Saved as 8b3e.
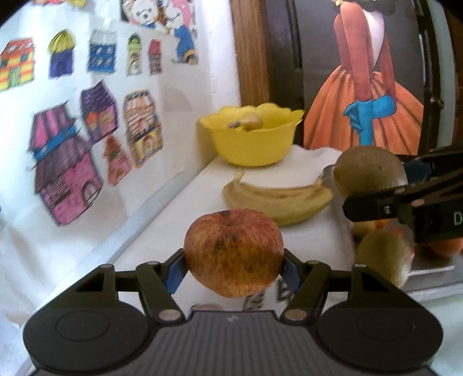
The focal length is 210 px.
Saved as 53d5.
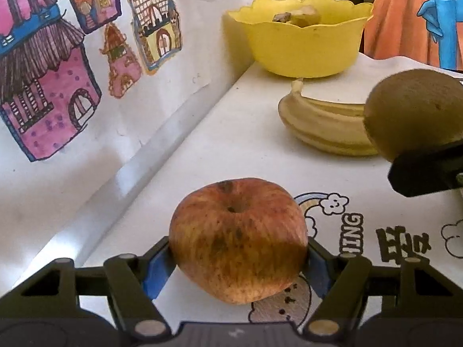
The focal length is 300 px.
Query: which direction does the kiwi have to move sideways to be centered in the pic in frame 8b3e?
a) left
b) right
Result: a) left
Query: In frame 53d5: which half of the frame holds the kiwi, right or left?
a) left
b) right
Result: b) right
